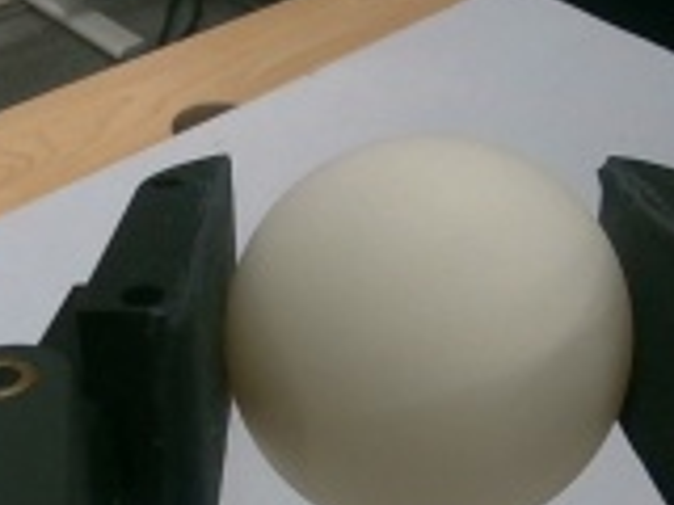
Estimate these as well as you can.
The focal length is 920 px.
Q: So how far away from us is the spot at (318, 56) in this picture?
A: Approx. 577 millimetres
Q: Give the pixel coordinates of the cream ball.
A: (427, 334)
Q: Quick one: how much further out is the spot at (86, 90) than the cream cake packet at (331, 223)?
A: I can't see the cream cake packet here.
